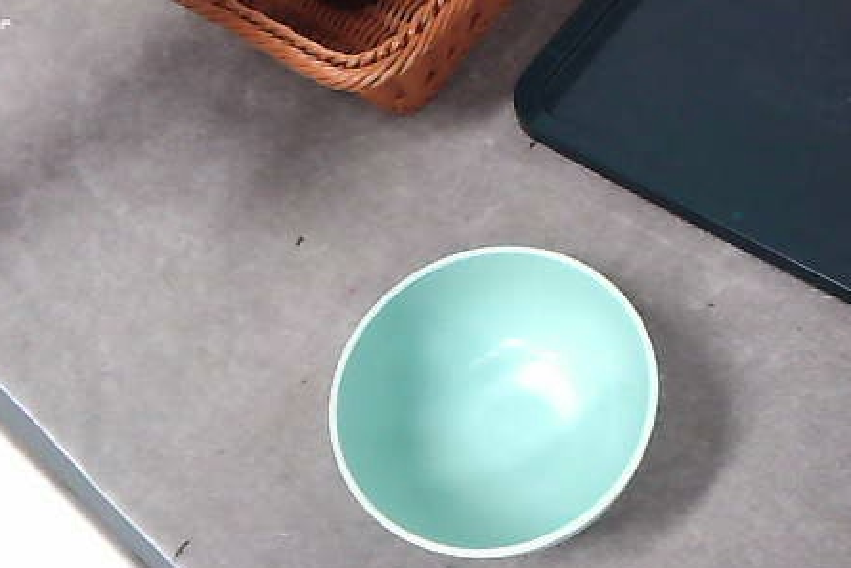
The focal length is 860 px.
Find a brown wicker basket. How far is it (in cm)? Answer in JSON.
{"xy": [392, 52], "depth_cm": 37.7}
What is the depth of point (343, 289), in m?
0.413
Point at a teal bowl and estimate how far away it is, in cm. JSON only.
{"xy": [494, 387], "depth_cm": 36.5}
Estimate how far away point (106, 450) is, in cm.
41.5
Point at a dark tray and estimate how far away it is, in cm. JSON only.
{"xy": [809, 94], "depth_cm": 37.5}
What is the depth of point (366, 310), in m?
0.405
